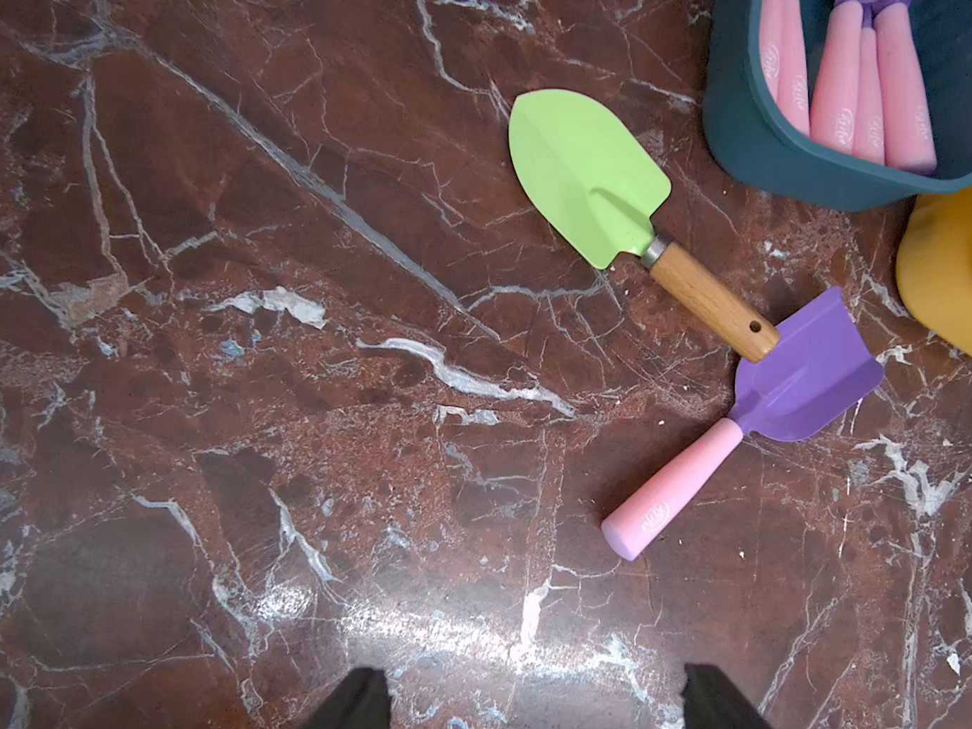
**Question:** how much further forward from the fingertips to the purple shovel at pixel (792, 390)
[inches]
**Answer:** 8 in.

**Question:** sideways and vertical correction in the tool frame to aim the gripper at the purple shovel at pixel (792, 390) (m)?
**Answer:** Right by 0.17 m, down by 0.03 m.

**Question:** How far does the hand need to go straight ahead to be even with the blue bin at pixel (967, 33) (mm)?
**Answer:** 285 mm.

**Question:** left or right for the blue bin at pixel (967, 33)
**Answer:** Right.

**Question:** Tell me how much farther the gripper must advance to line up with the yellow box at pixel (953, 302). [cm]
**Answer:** 23 cm.

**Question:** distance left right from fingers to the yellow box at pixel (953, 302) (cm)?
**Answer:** Right by 26 cm.

